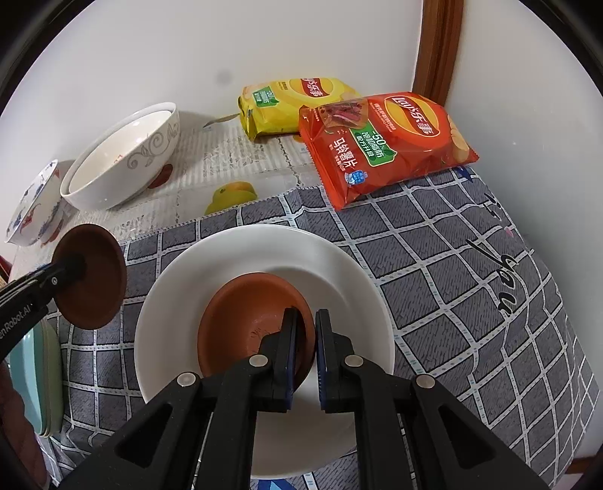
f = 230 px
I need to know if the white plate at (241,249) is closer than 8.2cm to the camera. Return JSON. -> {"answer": false}
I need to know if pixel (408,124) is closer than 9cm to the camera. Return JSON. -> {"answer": false}
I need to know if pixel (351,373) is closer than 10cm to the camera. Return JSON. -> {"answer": true}
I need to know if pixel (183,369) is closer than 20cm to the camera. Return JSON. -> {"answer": true}
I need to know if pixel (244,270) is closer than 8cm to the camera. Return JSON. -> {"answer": false}
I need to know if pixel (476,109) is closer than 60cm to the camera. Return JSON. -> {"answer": true}
